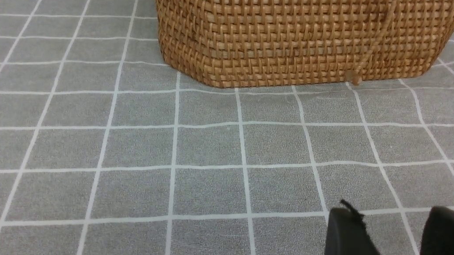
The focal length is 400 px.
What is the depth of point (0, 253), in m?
0.219
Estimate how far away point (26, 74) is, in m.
0.330
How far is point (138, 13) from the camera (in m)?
0.409
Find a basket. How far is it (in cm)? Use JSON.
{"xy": [260, 29], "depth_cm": 29.8}
